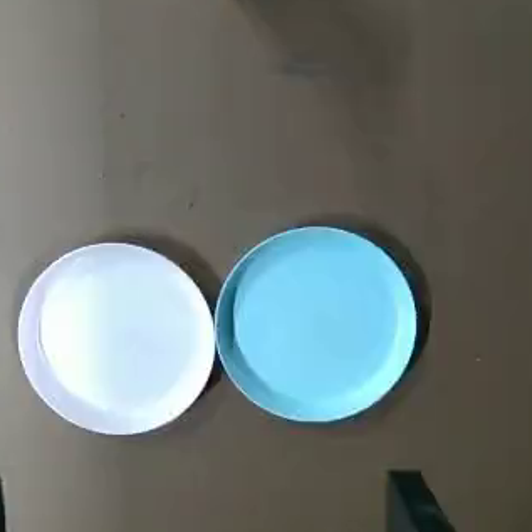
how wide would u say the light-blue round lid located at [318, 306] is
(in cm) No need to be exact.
The light-blue round lid located at [318, 306]: about 19 cm.
